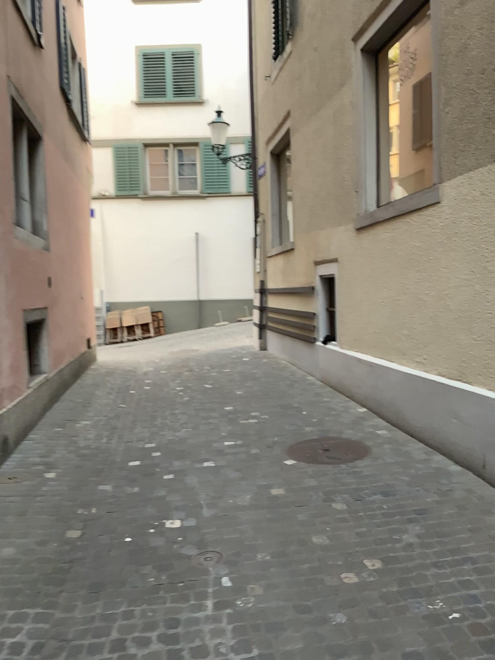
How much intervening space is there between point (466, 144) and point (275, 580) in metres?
3.17

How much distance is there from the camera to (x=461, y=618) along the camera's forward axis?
2.36 m

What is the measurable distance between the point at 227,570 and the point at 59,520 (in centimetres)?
123

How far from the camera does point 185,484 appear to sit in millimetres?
4020

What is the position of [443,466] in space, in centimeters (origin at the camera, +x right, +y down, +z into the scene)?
(145, 103, 410)

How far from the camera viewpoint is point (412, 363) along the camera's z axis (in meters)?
4.88

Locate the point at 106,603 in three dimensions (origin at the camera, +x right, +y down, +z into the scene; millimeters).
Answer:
(-669, 1289, 2590)

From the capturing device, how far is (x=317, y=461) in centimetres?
436

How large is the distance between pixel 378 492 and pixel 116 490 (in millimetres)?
1835

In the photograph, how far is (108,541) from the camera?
319cm

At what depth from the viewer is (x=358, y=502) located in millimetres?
3545

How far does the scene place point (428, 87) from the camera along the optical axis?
469 centimetres

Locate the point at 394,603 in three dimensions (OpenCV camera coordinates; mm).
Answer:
(657, 1240, 2490)

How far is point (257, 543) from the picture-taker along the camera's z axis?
3090mm

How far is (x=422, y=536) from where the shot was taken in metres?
3.06

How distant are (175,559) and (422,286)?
9.66ft
